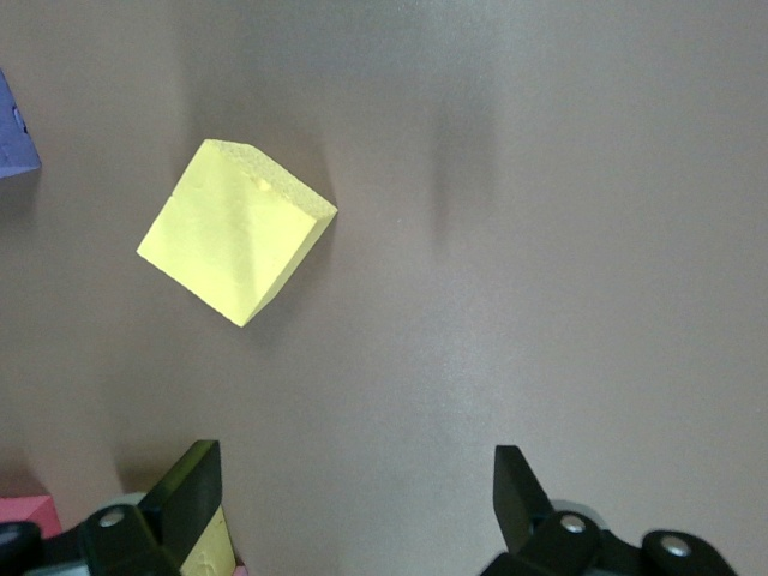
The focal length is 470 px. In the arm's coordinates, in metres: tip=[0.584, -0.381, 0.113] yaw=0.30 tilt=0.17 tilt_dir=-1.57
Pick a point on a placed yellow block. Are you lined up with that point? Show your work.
Placed yellow block: at (238, 222)
Spot straight below the gripper: (380, 347)
Offset right in the picture ≈ -0.056 m
Offset up in the picture ≈ 0.081 m
Picture right, in the arm's axes = (cos(yaw), sin(yaw)) = (cos(0.30), sin(0.30)) = (0.955, 0.296)
Picture up, in the arm's axes = (-sin(yaw), cos(yaw)) = (-0.296, 0.955)
Move = offset right × picture right + offset up × picture up = -0.056 × (0.955, 0.296) + 0.081 × (-0.296, 0.955) = (-0.077, 0.061) m
Target = tip + move = (0.584, -0.381) + (-0.077, 0.061) = (0.507, -0.320) m
Length of the move = √((-0.077)² + 0.061²) = 0.098 m
Lined up (within 0.02 m)? 0.098 ≥ 0.02, so no
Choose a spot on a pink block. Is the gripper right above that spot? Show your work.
Pink block: at (33, 509)
Spot straight below the gripper: (380, 347)
Offset right in the picture ≈ -0.238 m
Offset up in the picture ≈ -0.113 m
Picture right, in the arm's axes = (cos(yaw), sin(yaw)) = (cos(0.30), sin(0.30)) = (0.955, 0.296)
Picture up, in the arm's axes = (-sin(yaw), cos(yaw)) = (-0.296, 0.955)
Move = offset right × picture right + offset up × picture up = -0.238 × (0.955, 0.296) + (-0.113) × (-0.296, 0.955) = (-0.194, -0.178) m
Target = tip + move = (0.584, -0.381) + (-0.194, -0.178) = (0.390, -0.559) m
Length of the move = √((-0.194)² + (-0.178)²) = 0.263 m
Lined up (within 0.02 m)? 0.263 ≥ 0.02, so no
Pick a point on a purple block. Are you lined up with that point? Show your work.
Purple block: at (19, 156)
Spot straight below the gripper: (380, 347)
Offset right in the picture ≈ -0.193 m
Offset up in the picture ≈ 0.115 m
Picture right, in the arm's axes = (cos(yaw), sin(yaw)) = (cos(0.30), sin(0.30)) = (0.955, 0.296)
Picture up, in the arm's axes = (-sin(yaw), cos(yaw)) = (-0.296, 0.955)
Move = offset right × picture right + offset up × picture up = -0.193 × (0.955, 0.296) + 0.115 × (-0.296, 0.955) = (-0.218, 0.053) m
Target = tip + move = (0.584, -0.381) + (-0.218, 0.053) = (0.366, -0.328) m
Length of the move = √((-0.218)² + 0.053²) = 0.224 m
Lined up (within 0.02 m)? 0.224 ≥ 0.02, so no
